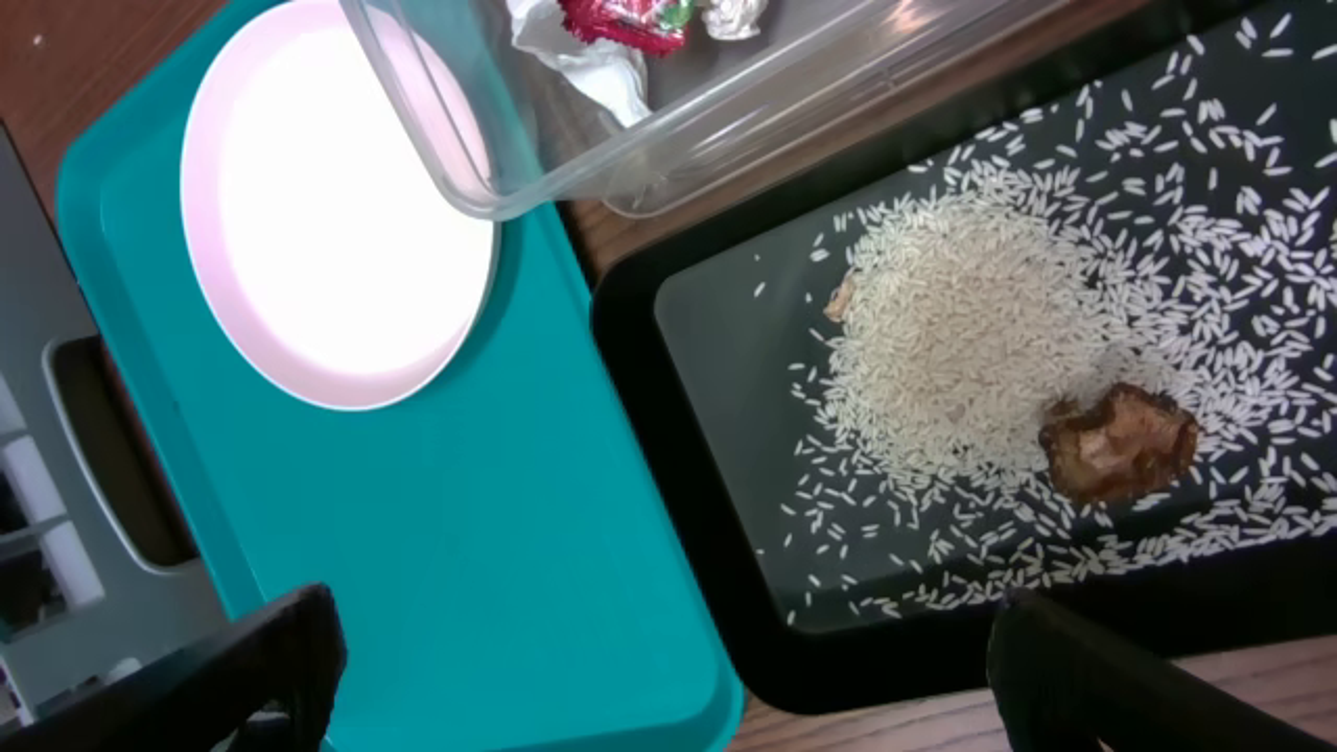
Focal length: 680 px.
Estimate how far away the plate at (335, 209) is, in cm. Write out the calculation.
True span ≈ 18.3 cm
Edges: (211, 66), (429, 380)
Span in pixels = sqrt((429 - 211)^2 + (380 - 66)^2) = 382 px
Distance = focal length * true span / span in pixels = 680 * 18.3 / 382 = 32.6 cm
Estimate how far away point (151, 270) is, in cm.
39.3
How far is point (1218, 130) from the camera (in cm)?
21.2
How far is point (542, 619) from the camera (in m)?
0.340
